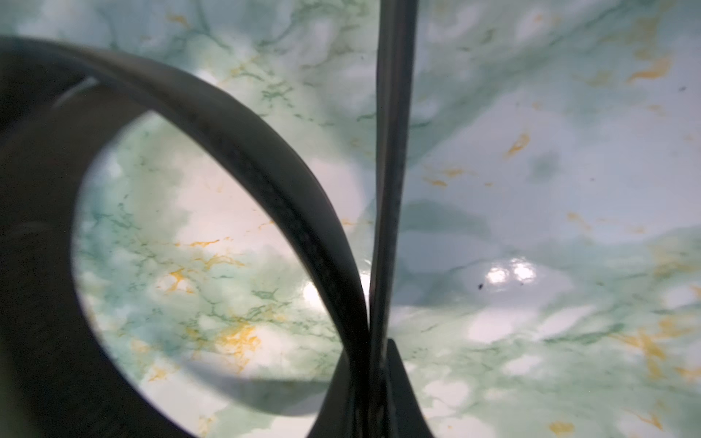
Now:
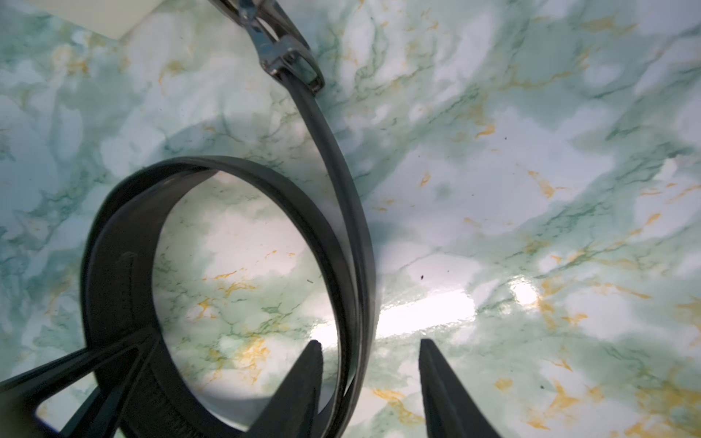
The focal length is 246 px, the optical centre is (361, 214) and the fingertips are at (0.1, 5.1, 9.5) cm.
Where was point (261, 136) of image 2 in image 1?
[258, 41]
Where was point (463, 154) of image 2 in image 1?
[596, 110]
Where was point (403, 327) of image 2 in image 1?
[438, 343]
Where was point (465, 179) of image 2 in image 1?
[587, 152]
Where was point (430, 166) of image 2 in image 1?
[533, 122]
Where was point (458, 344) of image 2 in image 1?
[512, 374]
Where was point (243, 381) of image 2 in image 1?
[227, 368]
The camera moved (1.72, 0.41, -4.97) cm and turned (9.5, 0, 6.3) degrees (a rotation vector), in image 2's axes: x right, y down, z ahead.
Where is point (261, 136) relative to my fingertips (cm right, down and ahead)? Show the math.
Same point in image 1: (258, 41)
Lens distortion: small
With the camera's turn undone = (258, 41) rotated by (-9.5, 0, -6.3) degrees = (253, 107)
Disparity in y = 107 - 136 = -29 px
Pixels from centre = 107 - 214 = -107 px
Depth = (focal length * move down - pixels from centre * move ahead) / disparity = (246 * 0.41 - (-107) * (-4.97)) / (-29) = (100.86 - 531.79) / (-29) = -430.93 / (-29) = 14.9 cm
Right of the camera ~ -6.1 cm
Down from the camera ~ -4.4 cm
From the fingertips = (right, down, depth) - fingertips = (-6.1, -4.4, 14.9) - (0.1, 5.1, 9.5) = (-6.2, -9.5, 5.4) cm
Between the fingers? no
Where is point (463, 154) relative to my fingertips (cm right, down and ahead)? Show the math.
Same point in image 1: (596, 110)
Lens distortion: small
With the camera's turn undone = (596, 110) rotated by (-9.5, 0, -6.3) degrees = (572, 132)
Disparity in x = 572 - 463 = 109 px
Pixels from centre = 572 - 361 = 211 px
Depth = (focal length * move right - pixels from centre * move ahead) / disparity = (246 * 1.72 - 211 * (-4.97)) / 109 = (423.12 - (-1048.67)) / 109 = 1471.79 / 109 = 13.5 cm
Right of the camera ~ 5.6 cm
Down from the camera ~ -3.1 cm
From the fingertips = (right, down, depth) - fingertips = (5.6, -3.1, 13.5) - (0.1, 5.1, 9.5) = (5.5, -8.2, 4.0) cm
Between the fingers? no
